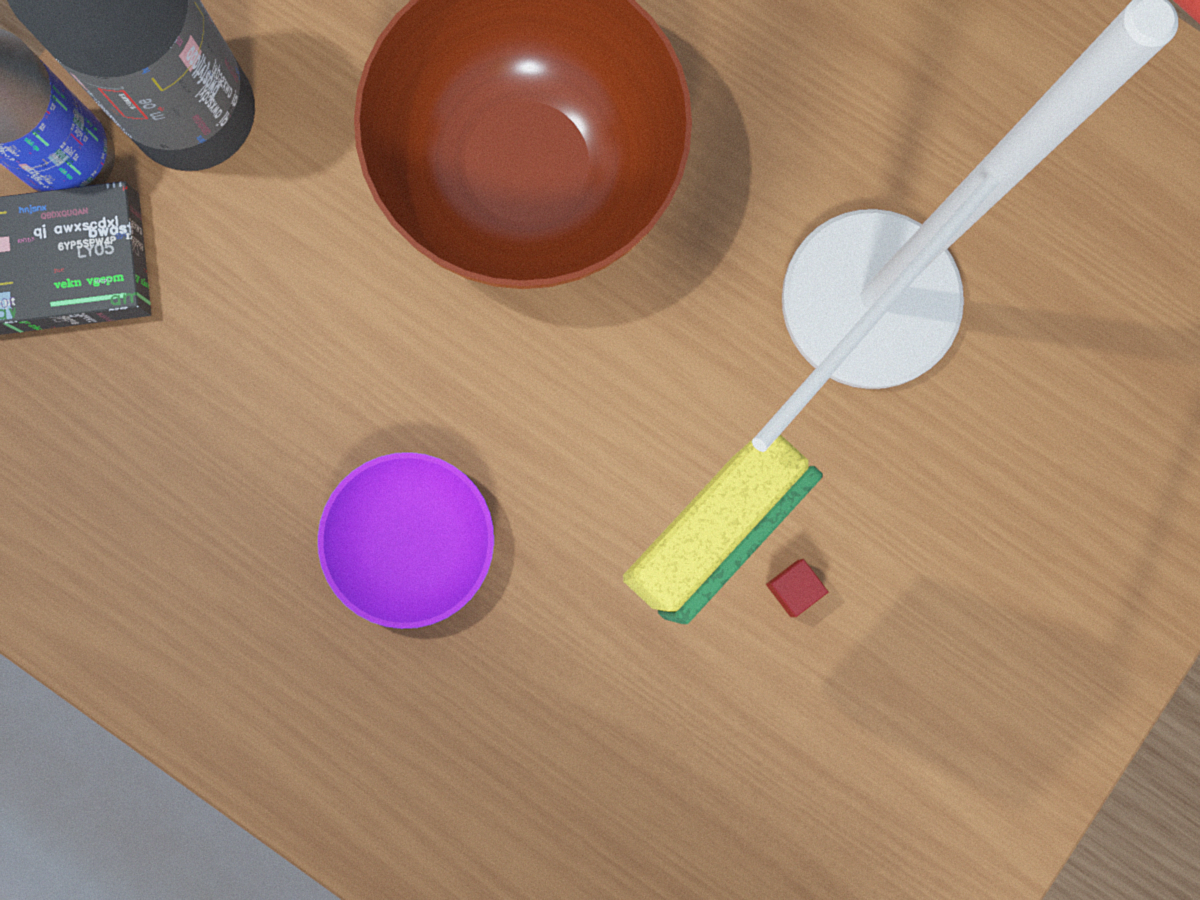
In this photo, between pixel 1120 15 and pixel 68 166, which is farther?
pixel 68 166

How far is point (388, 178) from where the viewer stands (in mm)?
795

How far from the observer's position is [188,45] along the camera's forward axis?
705 millimetres

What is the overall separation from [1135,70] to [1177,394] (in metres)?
0.425

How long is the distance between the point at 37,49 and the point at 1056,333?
144.7 cm

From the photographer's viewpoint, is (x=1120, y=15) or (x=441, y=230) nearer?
(x=1120, y=15)

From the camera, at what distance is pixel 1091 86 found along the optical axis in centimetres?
47.0

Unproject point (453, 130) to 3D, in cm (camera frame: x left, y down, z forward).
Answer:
(8.6, -18.7, 83.5)

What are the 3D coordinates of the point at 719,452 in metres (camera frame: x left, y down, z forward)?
(-0.069, 0.001, 0.825)

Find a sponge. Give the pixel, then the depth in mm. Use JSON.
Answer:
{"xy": [721, 529], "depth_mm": 504}

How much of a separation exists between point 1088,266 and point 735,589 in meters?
0.284

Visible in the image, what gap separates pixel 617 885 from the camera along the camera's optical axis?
0.797m

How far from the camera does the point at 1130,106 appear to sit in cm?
85.3

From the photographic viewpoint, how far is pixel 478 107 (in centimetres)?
83.8

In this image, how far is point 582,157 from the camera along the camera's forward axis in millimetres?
838

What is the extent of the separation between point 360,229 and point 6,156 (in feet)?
0.635

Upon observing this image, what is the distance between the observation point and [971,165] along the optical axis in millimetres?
847

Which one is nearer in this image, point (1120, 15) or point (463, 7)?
point (1120, 15)
